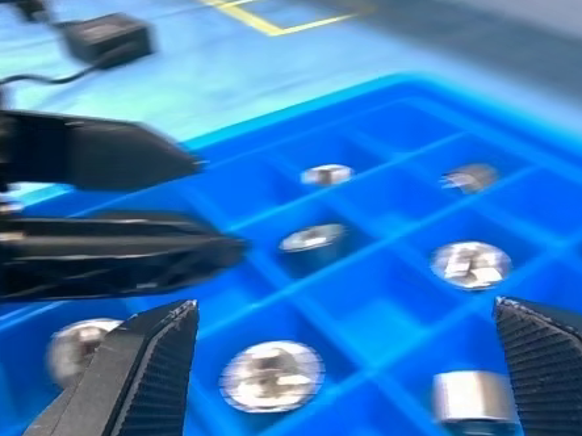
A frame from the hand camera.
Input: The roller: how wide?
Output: 4.0 cm
